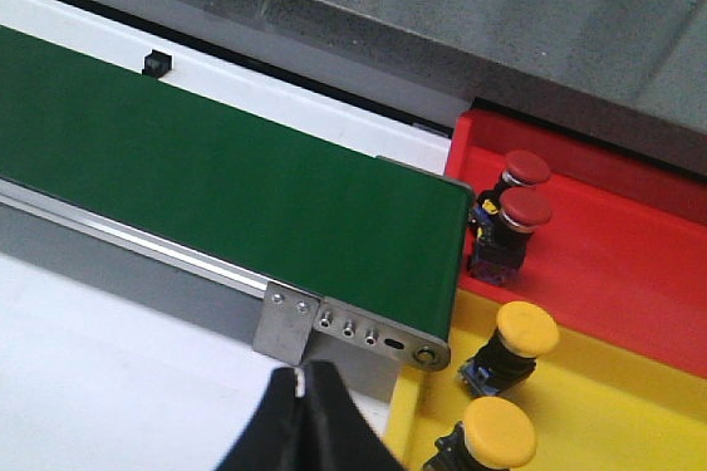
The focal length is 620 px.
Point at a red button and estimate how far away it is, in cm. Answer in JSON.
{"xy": [526, 167], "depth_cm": 48.0}
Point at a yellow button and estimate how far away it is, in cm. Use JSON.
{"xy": [499, 431], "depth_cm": 31.0}
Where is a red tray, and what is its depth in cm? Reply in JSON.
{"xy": [615, 265], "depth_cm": 53.6}
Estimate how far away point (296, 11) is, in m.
0.592
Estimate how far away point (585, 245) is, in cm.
54.8
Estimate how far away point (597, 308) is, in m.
0.493
